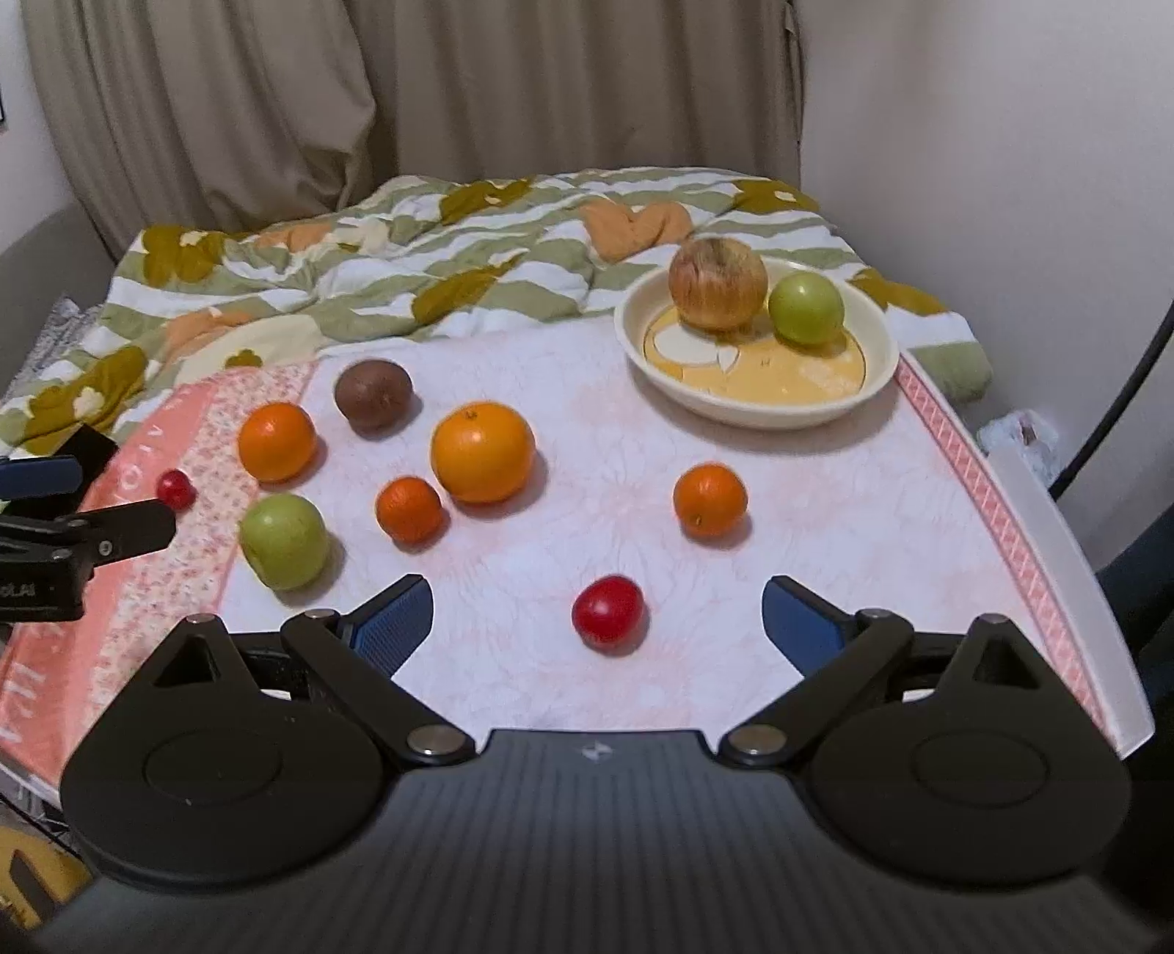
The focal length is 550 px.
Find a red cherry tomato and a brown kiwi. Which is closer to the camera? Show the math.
Red cherry tomato: pixel (609, 610), depth ≈ 23.0 cm
Brown kiwi: pixel (373, 392), depth ≈ 33.8 cm
Compare the depths: 23.0 < 33.8
Closer to the camera: red cherry tomato
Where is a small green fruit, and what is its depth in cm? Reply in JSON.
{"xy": [283, 531], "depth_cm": 24.8}
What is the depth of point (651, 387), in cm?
36.6
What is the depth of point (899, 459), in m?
0.301
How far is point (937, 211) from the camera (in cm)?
77.5
